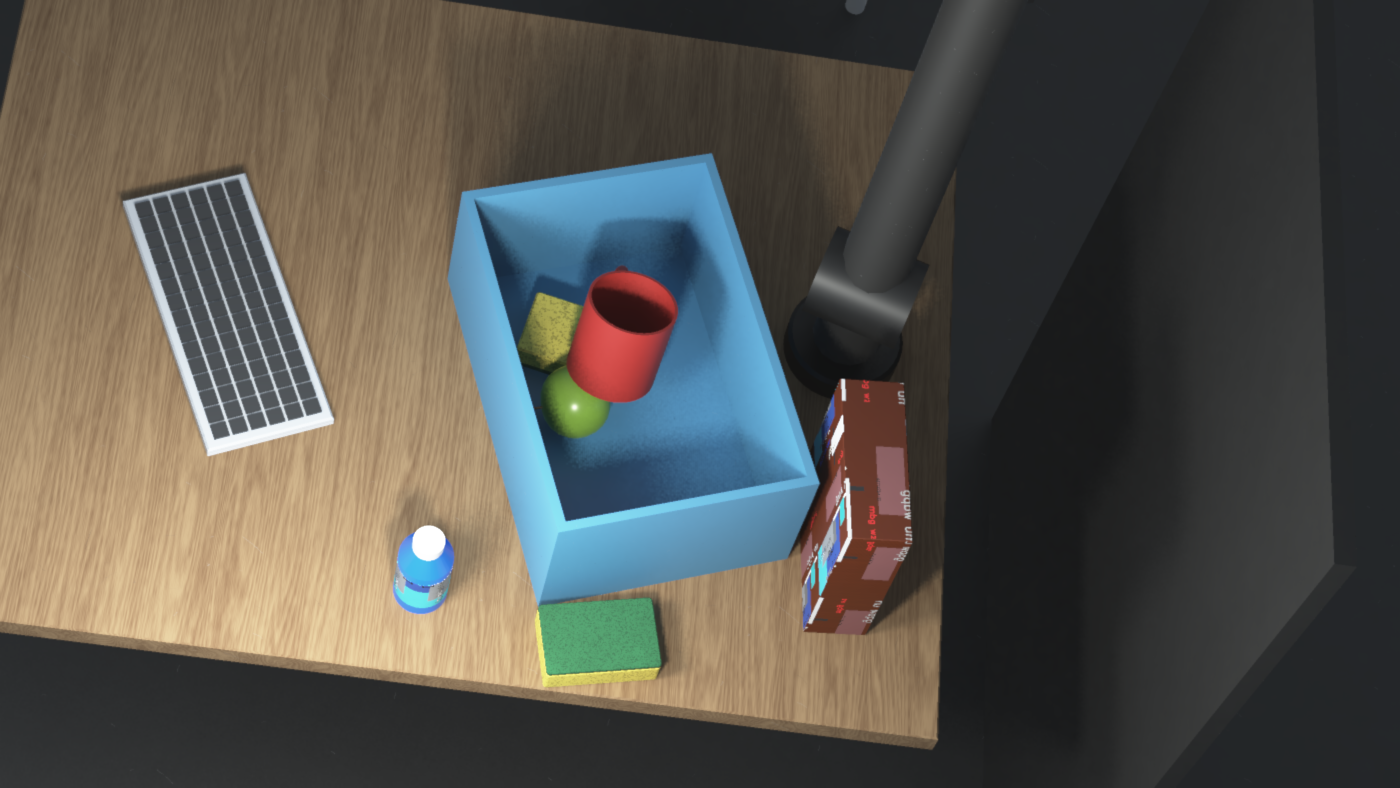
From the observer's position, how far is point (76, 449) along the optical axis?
9.758 feet

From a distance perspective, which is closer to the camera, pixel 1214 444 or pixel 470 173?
pixel 1214 444

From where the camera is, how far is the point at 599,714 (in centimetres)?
376.7

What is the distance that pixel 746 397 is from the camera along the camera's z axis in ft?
10.004

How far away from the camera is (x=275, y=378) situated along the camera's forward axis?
3.027m

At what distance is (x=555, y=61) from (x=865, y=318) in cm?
50.7

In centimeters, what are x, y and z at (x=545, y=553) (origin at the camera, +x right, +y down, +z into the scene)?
(-14.8, 15.3, 289.7)

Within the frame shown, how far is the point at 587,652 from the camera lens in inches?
114.94

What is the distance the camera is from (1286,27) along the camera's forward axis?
2.921 m

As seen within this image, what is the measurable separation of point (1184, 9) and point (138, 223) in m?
1.908

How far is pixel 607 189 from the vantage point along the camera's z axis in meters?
3.041

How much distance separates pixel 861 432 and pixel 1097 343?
2.367 feet

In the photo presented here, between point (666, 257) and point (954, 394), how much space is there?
38.31 inches

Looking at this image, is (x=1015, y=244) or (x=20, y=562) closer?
(x=20, y=562)

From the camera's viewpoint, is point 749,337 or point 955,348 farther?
point 955,348

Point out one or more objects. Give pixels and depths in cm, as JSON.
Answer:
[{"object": "box", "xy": [856, 508], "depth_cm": 283.2}, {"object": "mug", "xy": [621, 336], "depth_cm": 294.0}]

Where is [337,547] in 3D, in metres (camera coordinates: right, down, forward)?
(-0.356, 0.151, 2.969)

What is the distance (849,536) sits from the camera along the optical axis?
9.242 feet
